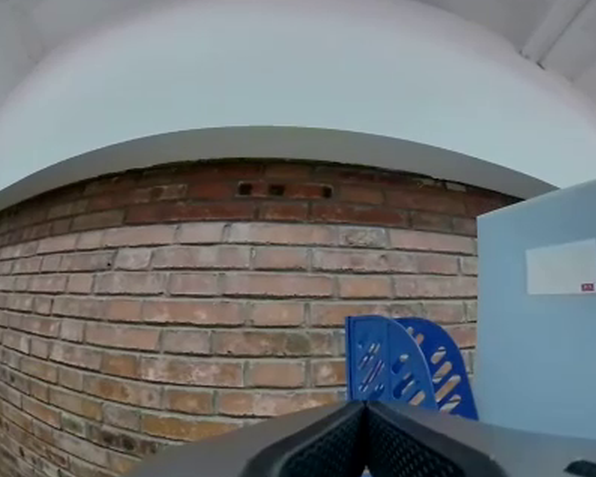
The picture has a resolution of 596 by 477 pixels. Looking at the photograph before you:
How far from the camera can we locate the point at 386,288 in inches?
17.29

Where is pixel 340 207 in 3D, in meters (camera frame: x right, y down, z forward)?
(0.095, -0.073, 0.531)

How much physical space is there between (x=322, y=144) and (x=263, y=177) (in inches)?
6.54

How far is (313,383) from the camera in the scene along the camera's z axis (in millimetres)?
371

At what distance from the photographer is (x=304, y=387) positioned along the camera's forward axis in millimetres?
369

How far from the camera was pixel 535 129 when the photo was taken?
1.480ft

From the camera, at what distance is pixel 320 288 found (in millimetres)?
450

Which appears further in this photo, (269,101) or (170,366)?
(269,101)

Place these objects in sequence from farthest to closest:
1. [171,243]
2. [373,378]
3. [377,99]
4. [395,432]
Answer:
[171,243] > [377,99] > [373,378] > [395,432]

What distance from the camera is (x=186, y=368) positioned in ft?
1.321

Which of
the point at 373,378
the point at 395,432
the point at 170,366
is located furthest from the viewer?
the point at 170,366

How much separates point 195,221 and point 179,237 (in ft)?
0.170

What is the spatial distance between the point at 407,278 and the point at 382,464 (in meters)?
0.434

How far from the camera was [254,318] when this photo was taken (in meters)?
0.434

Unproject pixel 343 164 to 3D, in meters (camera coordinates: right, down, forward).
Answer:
(0.108, -0.194, 0.584)

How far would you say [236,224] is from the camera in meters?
0.529

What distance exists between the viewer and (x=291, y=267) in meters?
0.475

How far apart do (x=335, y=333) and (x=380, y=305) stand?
111 mm

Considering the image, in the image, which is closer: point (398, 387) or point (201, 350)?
point (398, 387)

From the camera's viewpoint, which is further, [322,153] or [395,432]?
[322,153]

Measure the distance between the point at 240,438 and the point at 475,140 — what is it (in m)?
0.646

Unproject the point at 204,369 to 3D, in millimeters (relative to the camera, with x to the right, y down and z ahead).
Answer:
(-194, 240, 399)

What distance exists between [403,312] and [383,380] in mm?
281
